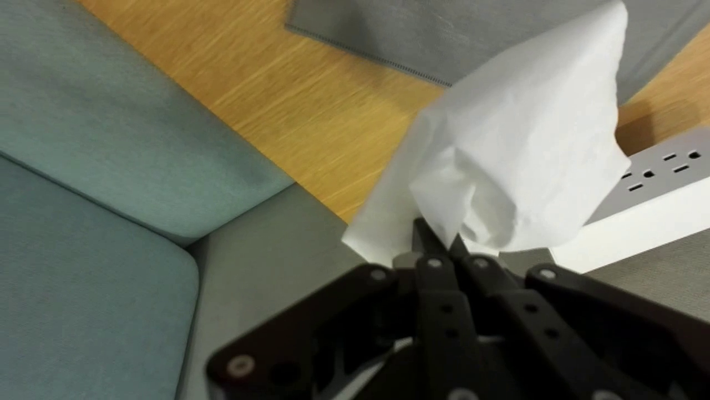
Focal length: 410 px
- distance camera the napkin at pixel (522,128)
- Estimated at 127 millimetres.
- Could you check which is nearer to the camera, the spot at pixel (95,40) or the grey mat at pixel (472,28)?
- The grey mat at pixel (472,28) sits closer.
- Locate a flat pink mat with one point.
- I don't see the flat pink mat anywhere in the frame.
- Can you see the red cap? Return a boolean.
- False
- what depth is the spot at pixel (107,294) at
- It's about 640 millimetres away.
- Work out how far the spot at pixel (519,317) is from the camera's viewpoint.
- The depth is 94 millimetres.
